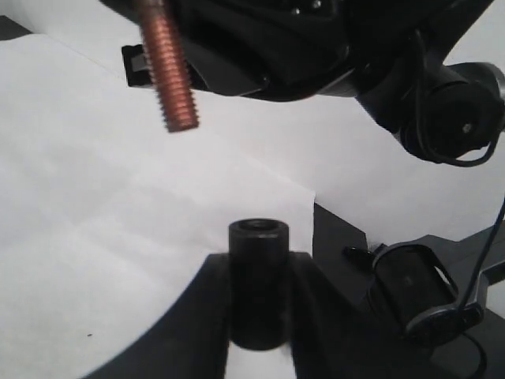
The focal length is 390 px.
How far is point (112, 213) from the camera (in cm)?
44.4
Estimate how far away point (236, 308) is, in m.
0.108
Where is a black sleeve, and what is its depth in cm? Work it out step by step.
Position in the image: (259, 283)
Opposite edges: (258, 218), (258, 350)
Apparent size = 350 - 218 = 132 px
True size ≈ 3.8 cm
Distance = focal length × true size / apparent size = 390 × 3.8 / 132 = 11.2 cm
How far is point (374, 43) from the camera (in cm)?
17.6
